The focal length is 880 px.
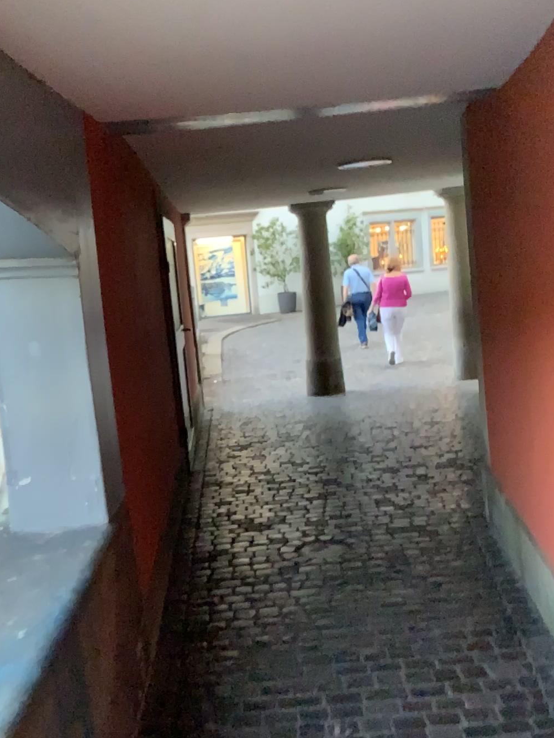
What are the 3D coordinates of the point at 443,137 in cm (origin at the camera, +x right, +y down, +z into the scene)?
(75, -104, 402)

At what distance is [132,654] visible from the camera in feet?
9.47

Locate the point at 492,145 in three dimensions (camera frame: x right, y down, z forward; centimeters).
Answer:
(82, -85, 343)

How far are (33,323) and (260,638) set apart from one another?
151 cm

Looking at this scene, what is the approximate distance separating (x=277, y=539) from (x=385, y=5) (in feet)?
10.3

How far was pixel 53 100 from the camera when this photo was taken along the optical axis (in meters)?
2.58

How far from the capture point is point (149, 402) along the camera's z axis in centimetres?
393

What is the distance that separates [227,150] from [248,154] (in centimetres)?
13

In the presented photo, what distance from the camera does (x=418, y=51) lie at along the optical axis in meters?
2.44

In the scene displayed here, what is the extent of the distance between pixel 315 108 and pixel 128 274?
108cm

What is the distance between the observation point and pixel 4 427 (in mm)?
2728

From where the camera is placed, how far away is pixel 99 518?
8.97ft

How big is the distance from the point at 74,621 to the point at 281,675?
1.15 m

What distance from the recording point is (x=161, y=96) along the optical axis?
2.77 meters

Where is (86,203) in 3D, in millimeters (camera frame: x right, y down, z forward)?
(-607, -527, 2805)

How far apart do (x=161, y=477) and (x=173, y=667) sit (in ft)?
3.58

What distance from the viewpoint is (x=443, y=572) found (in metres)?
3.93

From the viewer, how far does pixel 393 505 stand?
499 centimetres
